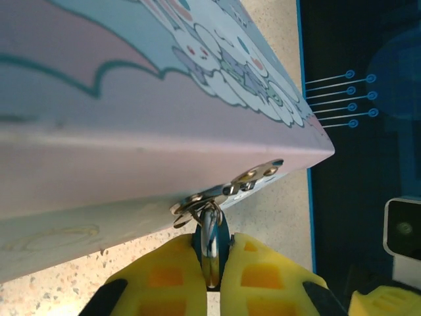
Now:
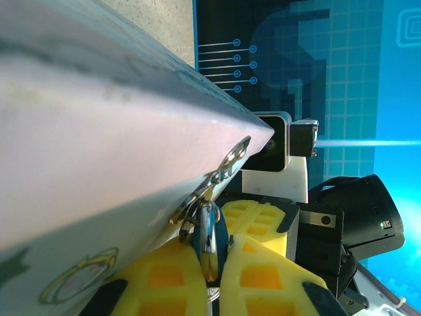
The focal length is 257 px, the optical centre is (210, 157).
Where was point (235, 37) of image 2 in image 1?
[348, 68]
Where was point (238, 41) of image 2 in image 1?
[351, 72]
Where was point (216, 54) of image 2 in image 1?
[325, 90]
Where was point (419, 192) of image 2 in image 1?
out of view
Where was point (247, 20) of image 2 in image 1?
[362, 49]
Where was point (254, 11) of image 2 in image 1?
[370, 38]
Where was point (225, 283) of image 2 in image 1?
on the gripper
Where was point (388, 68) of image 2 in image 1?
out of view
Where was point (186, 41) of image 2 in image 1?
[293, 79]
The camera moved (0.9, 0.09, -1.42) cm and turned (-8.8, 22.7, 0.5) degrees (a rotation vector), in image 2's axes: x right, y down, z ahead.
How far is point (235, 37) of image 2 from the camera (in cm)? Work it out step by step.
Match in image 1: (348, 68)
Lens distortion: small
Without the rotation = (348, 68) rotated by (8.8, -22.7, -0.5) degrees = (238, 34)
Disparity in x = 238 − 235 = 3 px, too small to triangulate
Depth by eye ≈ 62.0 cm
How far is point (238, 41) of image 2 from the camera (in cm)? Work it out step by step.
Match in image 1: (351, 72)
Lens distortion: small
Without the rotation = (351, 72) rotated by (8.8, -22.7, -0.5) degrees = (241, 38)
Disparity in x = 241 − 238 = 3 px, too small to triangulate
Depth by eye ≈ 62.0 cm
